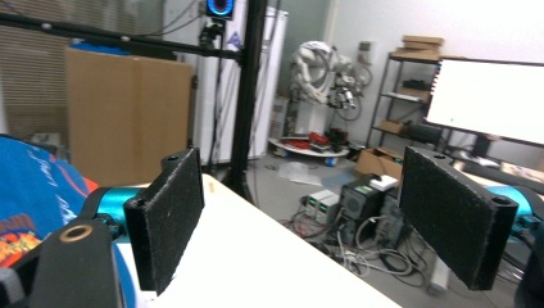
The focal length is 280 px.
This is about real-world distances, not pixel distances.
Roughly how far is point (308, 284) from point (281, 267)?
57mm

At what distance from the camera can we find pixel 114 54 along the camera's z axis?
179.3 cm

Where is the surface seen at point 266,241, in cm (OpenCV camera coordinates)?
(-1.2, 18.0, 56.8)

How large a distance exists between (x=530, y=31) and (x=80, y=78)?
3.48 meters

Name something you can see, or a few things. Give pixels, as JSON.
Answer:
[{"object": "cap", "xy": [32, 193]}]

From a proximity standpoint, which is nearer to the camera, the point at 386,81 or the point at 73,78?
the point at 73,78

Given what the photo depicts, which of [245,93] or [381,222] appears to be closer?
[245,93]

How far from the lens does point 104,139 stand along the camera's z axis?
1867mm

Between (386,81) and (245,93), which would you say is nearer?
(245,93)

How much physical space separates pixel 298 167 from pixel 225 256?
7.913 ft

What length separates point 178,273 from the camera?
1.486ft

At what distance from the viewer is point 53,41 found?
2.11m

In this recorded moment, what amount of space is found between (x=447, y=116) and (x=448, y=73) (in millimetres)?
228

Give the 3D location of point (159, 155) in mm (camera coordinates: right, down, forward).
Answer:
(-856, 17, 2121)

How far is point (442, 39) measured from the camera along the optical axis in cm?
274.4

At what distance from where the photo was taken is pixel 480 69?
1.40 m

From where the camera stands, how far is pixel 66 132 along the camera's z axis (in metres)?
2.35

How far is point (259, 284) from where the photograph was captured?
0.46 m
